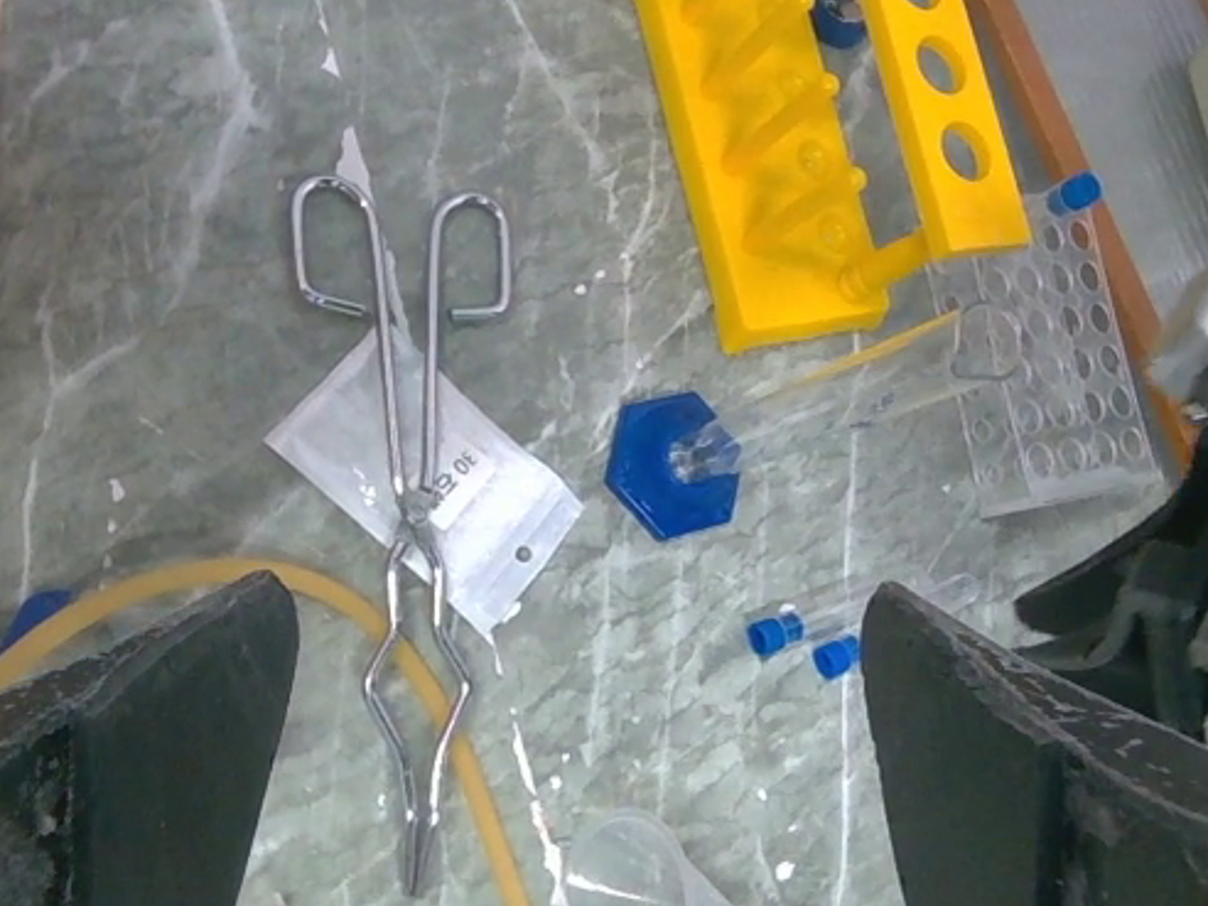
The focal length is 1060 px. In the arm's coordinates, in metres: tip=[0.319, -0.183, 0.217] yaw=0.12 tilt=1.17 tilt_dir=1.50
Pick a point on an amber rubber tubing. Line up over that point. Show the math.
Amber rubber tubing: pixel (141, 585)
Going straight down, the gripper lands at: (324, 666)
Error right in the image ≈ -0.056 m
Error up in the image ≈ 0.018 m
Image right, in the arm's axes = (cos(yaw), sin(yaw)) = (cos(0.12), sin(0.12)) = (0.993, 0.120)
Image up, in the arm's axes = (-sin(yaw), cos(yaw)) = (-0.120, 0.993)
Move = error right * image right + error up * image up = -0.056 * (0.993, 0.120) + 0.018 * (-0.120, 0.993) = (-0.058, 0.011) m
Target = tip + move = (0.319, -0.183) + (-0.058, 0.011) = (0.261, -0.172) m
Length of the move = sqrt((-0.058)^2 + 0.011^2) = 0.059 m
Lined up to begin with (within 0.02 m)? 0.059 >= 0.02, so no
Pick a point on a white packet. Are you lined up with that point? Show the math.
White packet: pixel (509, 534)
Going straight down, the gripper lands at: (324, 666)
Error right in the image ≈ 0.058 m
Error up in the image ≈ 0.046 m
Image right, in the arm's axes = (cos(yaw), sin(yaw)) = (cos(0.12), sin(0.12)) = (0.993, 0.120)
Image up, in the arm's axes = (-sin(yaw), cos(yaw)) = (-0.120, 0.993)
Move = error right * image right + error up * image up = 0.058 * (0.993, 0.120) + 0.046 * (-0.120, 0.993) = (0.052, 0.053) m
Target = tip + move = (0.319, -0.183) + (0.052, 0.053) = (0.371, -0.130) m
Length of the move = sqrt(0.052^2 + 0.053^2) = 0.074 m
Lined up (within 0.02 m)? 0.074 >= 0.02, so no
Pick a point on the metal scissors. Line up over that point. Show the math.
Metal scissors: pixel (418, 492)
Going straight down, the gripper lands at: (324, 666)
Error right in the image ≈ 0.026 m
Error up in the image ≈ 0.057 m
Image right, in the arm's axes = (cos(yaw), sin(yaw)) = (cos(0.12), sin(0.12)) = (0.993, 0.120)
Image up, in the arm's axes = (-sin(yaw), cos(yaw)) = (-0.120, 0.993)
Move = error right * image right + error up * image up = 0.026 * (0.993, 0.120) + 0.057 * (-0.120, 0.993) = (0.019, 0.060) m
Target = tip + move = (0.319, -0.183) + (0.019, 0.060) = (0.338, -0.123) m
Length of the move = sqrt(0.019^2 + 0.060^2) = 0.063 m
Lined up to begin with (within 0.02 m)? 0.063 >= 0.02, so no
